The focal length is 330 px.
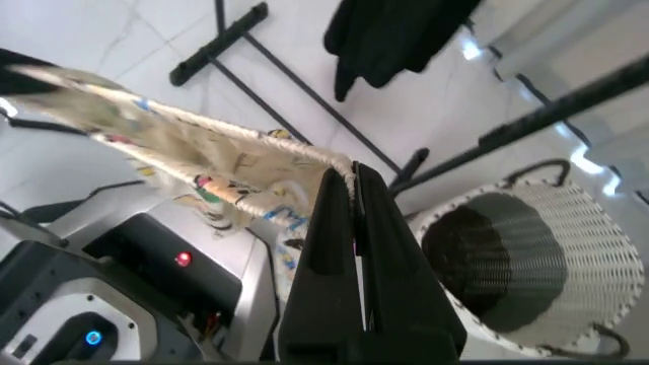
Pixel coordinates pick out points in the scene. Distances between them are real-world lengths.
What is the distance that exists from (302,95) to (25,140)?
2.500ft

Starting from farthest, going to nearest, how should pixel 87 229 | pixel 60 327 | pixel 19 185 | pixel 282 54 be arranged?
1. pixel 282 54
2. pixel 19 185
3. pixel 87 229
4. pixel 60 327

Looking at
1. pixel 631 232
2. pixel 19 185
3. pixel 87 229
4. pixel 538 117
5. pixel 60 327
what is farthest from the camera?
pixel 631 232

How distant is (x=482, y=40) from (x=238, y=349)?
1313 mm

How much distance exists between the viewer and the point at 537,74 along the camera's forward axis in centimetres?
124.8

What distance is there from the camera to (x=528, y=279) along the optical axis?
0.887m

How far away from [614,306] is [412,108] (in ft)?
2.530

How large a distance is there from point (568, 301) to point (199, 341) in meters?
0.788

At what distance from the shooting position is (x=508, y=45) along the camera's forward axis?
1.229 m

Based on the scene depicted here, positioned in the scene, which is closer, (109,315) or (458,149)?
(109,315)

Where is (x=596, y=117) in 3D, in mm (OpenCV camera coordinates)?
(1025, -246, 1217)

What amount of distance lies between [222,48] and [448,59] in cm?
82.9

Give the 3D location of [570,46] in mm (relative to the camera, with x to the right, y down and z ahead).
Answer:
(835, -461, 1097)

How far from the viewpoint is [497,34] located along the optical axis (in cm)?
119.4

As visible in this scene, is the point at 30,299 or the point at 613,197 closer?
the point at 30,299

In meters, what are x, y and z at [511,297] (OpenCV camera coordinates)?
(0.504, 0.307, 0.872)

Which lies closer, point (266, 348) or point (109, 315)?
point (109, 315)

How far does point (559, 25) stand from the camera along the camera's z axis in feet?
3.398

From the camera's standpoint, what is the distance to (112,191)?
0.650 metres

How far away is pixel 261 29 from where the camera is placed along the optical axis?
1.087m

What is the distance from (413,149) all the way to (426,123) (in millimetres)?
118

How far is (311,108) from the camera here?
3.509 feet

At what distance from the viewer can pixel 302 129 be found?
104.6 centimetres
